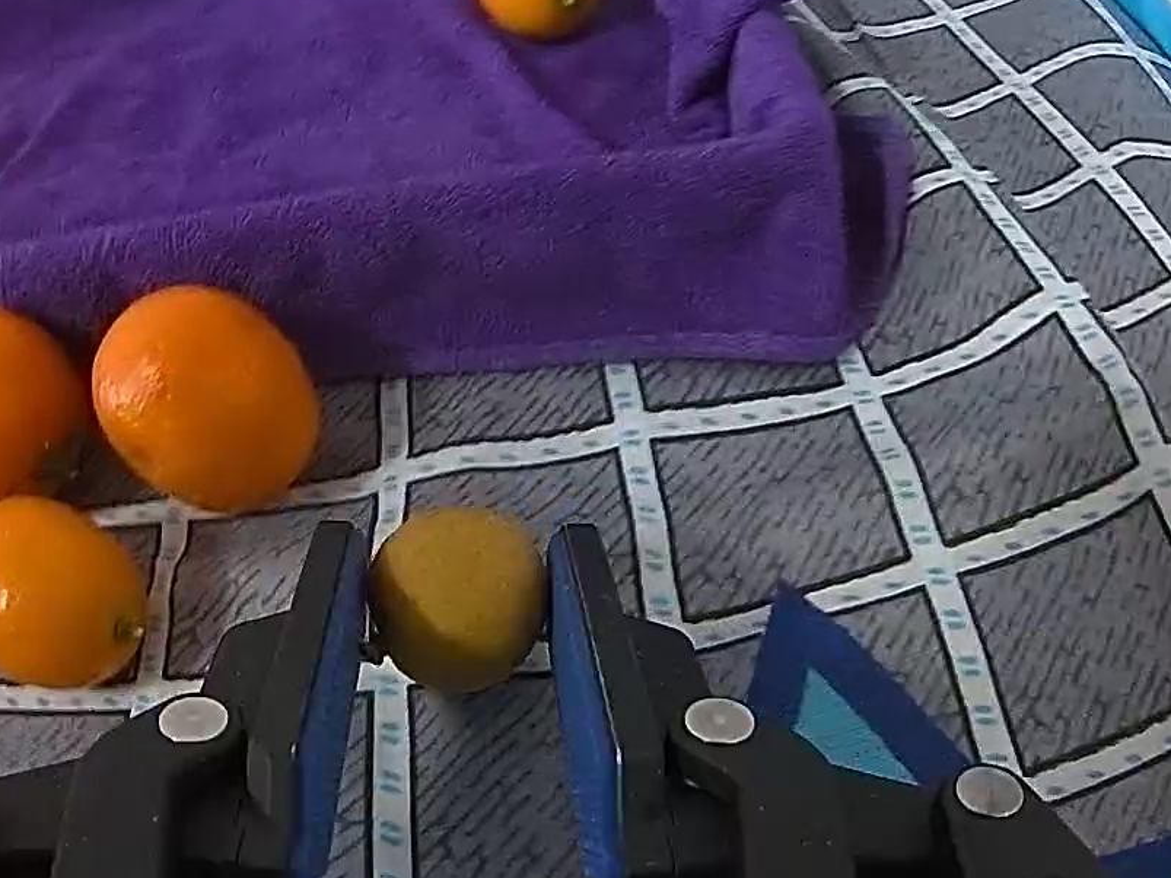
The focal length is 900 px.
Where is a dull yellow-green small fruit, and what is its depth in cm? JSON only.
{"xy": [458, 576], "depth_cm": 10.5}
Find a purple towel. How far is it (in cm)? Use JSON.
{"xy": [264, 95], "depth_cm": 24.6}
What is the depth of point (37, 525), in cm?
13.0
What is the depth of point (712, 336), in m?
0.152
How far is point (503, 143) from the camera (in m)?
0.201
